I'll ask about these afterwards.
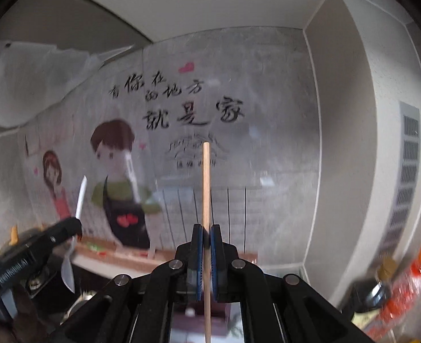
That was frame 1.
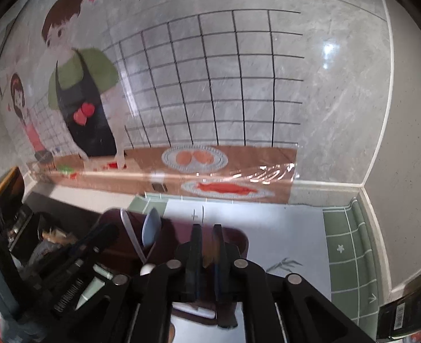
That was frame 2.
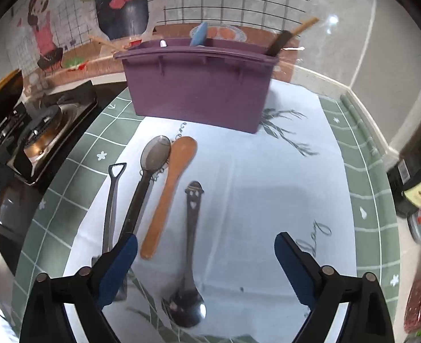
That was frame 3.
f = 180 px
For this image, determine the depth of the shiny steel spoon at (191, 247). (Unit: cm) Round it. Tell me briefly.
Its depth is about 14 centimetres.
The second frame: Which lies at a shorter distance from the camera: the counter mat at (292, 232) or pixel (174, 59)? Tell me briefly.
Pixel (174, 59) sits closer.
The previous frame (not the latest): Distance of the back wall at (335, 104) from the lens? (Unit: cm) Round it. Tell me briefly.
18 centimetres or so.
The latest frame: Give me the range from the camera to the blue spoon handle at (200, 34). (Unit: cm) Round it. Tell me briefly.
Maybe 17 centimetres.
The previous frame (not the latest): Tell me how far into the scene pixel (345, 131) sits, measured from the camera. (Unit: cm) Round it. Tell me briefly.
Looks like 19 centimetres.
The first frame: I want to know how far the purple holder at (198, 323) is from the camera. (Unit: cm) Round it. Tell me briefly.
26 centimetres.
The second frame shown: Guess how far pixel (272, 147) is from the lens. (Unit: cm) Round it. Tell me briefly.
25 centimetres, roughly.
